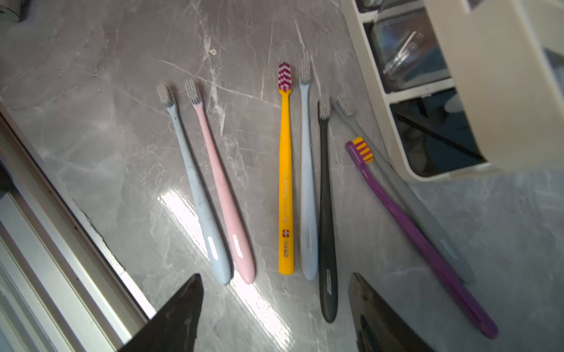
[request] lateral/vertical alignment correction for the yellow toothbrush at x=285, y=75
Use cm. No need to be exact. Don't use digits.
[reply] right by one centimetre, up by eight centimetres
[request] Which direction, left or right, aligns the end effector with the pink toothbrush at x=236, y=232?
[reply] left
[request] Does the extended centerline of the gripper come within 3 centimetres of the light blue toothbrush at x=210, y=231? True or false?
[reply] false
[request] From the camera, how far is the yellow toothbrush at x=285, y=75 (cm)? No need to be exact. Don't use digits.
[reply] eighteen centimetres
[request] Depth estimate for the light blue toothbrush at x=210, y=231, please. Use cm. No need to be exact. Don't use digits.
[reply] eighteen centimetres
